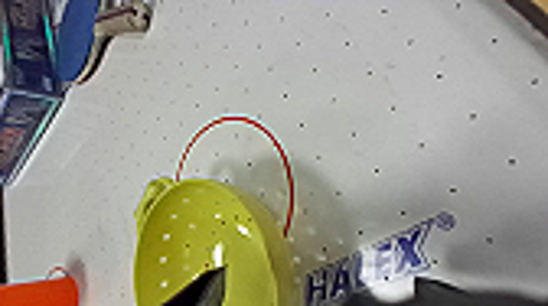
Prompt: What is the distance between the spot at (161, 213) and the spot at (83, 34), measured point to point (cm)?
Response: Approximately 32.7 centimetres.

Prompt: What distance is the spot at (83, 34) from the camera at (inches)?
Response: Its depth is about 15.5 inches.

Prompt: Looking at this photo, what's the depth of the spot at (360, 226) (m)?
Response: 0.166 metres from the camera.

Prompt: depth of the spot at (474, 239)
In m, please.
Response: Depth: 0.134 metres.

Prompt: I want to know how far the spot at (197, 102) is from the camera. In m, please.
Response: Maybe 0.262 metres.

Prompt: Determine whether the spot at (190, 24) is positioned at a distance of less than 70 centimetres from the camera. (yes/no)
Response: Yes

